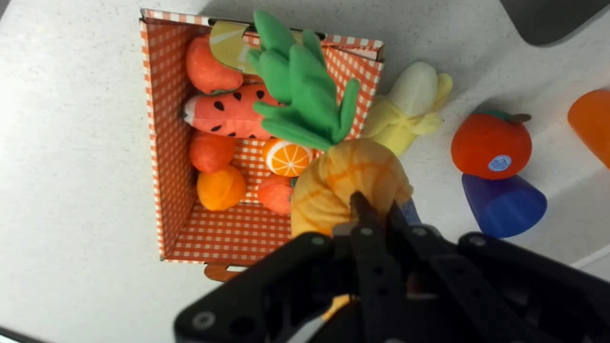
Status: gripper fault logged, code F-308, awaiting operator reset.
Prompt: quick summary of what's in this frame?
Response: A black gripper holds a yellow-orange plush pineapple with green leaves over a red-and-white checkered box of toy fruit, with more toys and a blue cup on the pale surface around it.

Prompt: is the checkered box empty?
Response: No, it has toys in it.

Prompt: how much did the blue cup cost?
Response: Can't tell from the photo.

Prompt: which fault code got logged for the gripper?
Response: The logged fault code is F-308.

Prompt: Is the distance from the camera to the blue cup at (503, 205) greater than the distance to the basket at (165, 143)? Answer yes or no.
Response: Yes

